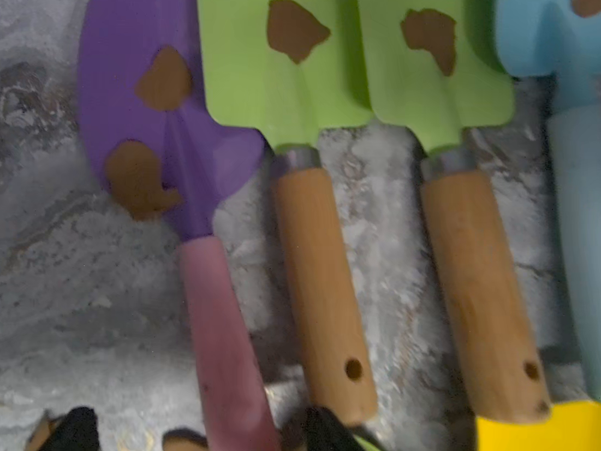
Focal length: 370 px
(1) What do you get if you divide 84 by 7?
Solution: 12
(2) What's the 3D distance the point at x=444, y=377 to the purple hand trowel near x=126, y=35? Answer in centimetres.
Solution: Looks like 18.0 centimetres.
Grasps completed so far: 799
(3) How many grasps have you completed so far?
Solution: 799 grasps
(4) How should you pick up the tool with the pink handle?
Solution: Grip it firmly around the middle of its handle and lift it slowly.
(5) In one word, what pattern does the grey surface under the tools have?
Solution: Marbled
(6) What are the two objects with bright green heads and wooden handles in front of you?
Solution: Small hand trowels
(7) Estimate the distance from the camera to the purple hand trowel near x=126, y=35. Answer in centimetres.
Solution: The purple hand trowel near x=126, y=35 sits about 12.7 centimetres away.
